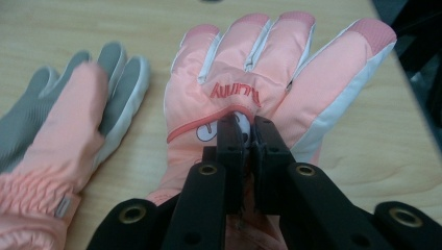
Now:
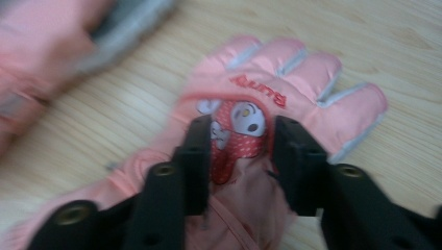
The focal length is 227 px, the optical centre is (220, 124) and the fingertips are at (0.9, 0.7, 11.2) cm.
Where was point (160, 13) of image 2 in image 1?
[141, 92]
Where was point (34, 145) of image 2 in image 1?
[83, 229]
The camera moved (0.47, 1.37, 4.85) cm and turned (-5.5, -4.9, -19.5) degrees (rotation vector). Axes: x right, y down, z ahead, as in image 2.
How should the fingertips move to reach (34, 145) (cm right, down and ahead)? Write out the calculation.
In image 1: (83, 229)
Lens distortion: small
Without the rotation = (83, 229) rotated by (5.5, 4.9, 19.5) degrees = (90, 156)
Disparity in x = 90 − 34 = 56 px
Pixels from centre = 90 − 220 = -130 px
Depth = (focal length × move right − pixels from centre × move ahead) ÷ disparity = (227 × 0.47 − (-130) × 4.85) ÷ 56 = (106.69 − (-630.5)) ÷ 56 = 737.19 ÷ 56 = 13.2 cm
Right of the camera = (x − centre x) × depth ÷ focal length = (34 − 220) × 13.2 ÷ 227 = -10.8 cm
Down from the camera = (y − centre y) × depth ÷ focal length = (145 − 124) × 13.2 ÷ 227 = 1.2 cm
Offset = (right, down, depth) − fingertips = (-10.8, 1.2, 13.2) − (0.9, 0.7, 11.2) = (-11.7, 0.5, 2.0) cm
Is that point where the fingertips would close? no
